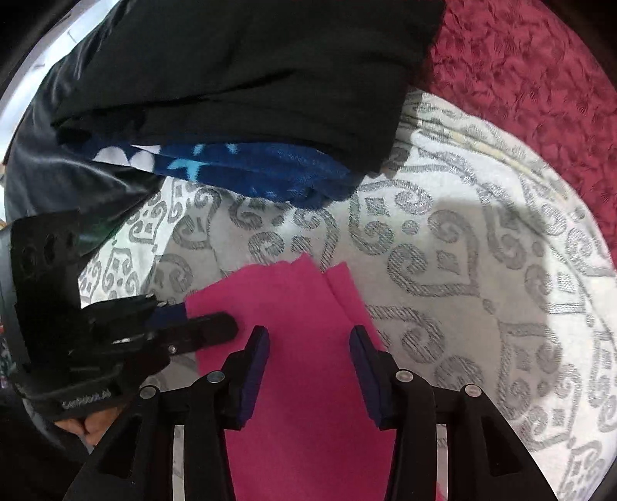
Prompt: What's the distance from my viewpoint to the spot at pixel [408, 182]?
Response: 150 mm

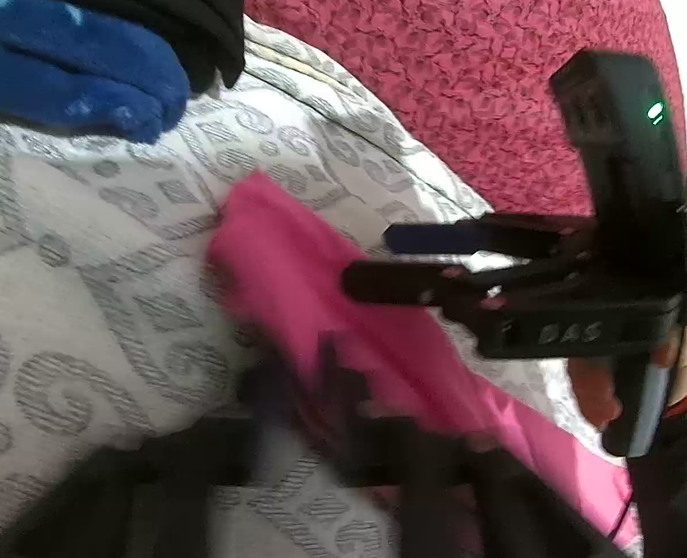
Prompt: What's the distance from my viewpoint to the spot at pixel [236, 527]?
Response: 87 mm

